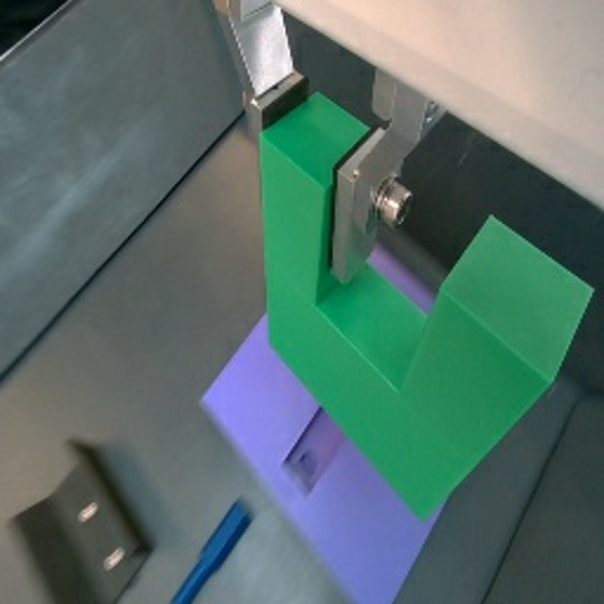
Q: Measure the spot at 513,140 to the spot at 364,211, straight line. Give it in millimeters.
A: The vector from the spot at 513,140 to the spot at 364,211 has a length of 54 millimetres.
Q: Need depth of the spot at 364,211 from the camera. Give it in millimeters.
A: From the look of it, the spot at 364,211 is 116 millimetres from the camera.
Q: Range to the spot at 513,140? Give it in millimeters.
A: The spot at 513,140 appears at a camera distance of 65 millimetres.
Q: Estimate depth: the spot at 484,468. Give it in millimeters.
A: The camera sees the spot at 484,468 at a depth of 396 millimetres.
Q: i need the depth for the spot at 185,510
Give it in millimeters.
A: Seen from the camera, the spot at 185,510 lies at a depth of 405 millimetres.
